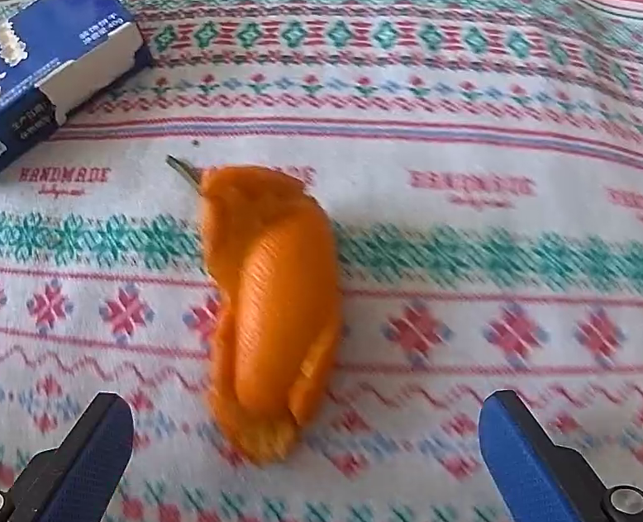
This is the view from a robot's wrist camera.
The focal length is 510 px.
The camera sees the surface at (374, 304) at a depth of 140 mm.
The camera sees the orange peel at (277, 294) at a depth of 123 mm.
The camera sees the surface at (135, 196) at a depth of 157 mm.
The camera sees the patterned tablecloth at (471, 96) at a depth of 167 mm.
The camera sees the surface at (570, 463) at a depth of 82 mm.
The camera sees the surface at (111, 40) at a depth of 157 mm.
